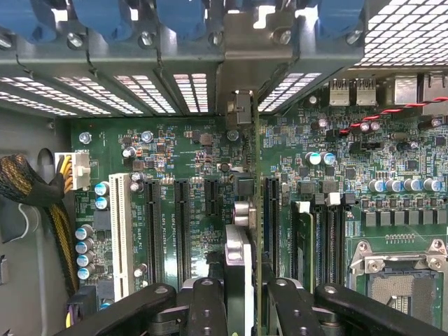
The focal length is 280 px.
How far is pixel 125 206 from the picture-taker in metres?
0.179

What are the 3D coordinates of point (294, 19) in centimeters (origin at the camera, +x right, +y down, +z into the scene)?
(2.1, -4.5, 8.1)

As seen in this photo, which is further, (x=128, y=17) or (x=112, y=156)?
(x=112, y=156)

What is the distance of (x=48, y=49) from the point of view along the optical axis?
7.8 centimetres

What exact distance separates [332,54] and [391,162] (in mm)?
146

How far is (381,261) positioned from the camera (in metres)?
0.196

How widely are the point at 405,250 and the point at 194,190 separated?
159 millimetres

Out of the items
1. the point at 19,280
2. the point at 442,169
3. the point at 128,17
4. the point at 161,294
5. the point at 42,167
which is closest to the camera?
the point at 128,17

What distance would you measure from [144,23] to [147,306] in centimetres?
8.7

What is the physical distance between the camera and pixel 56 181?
0.144 m

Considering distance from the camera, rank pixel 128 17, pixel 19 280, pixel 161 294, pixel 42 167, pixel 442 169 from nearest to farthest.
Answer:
pixel 128 17 < pixel 161 294 < pixel 19 280 < pixel 42 167 < pixel 442 169

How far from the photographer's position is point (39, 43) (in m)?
0.076

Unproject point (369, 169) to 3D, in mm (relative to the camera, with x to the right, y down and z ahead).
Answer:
(104, -1, 195)

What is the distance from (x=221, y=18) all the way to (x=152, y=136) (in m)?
0.121

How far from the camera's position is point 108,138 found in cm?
18.7

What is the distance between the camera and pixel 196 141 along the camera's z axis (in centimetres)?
18.8

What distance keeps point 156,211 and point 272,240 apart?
0.082 metres

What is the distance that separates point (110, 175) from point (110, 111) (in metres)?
0.041

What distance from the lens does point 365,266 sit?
0.194m

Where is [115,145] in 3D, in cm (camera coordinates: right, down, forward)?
(-7.4, -1.8, 18.7)

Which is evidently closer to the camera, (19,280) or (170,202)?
(19,280)

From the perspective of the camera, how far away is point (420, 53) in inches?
5.37
